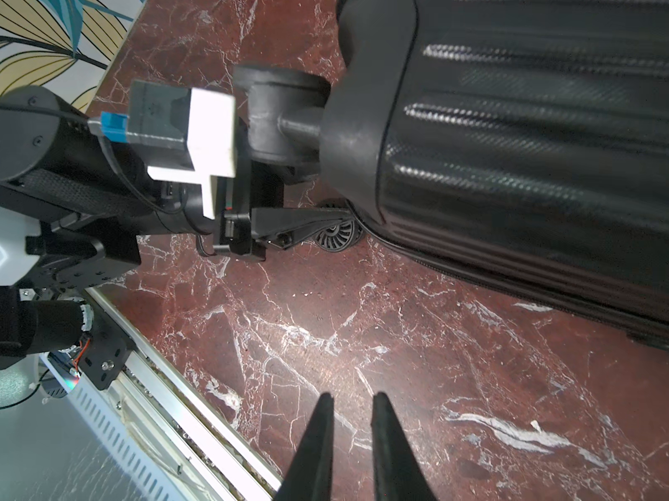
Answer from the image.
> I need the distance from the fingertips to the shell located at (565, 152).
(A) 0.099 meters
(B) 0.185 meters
(A) 0.099 meters
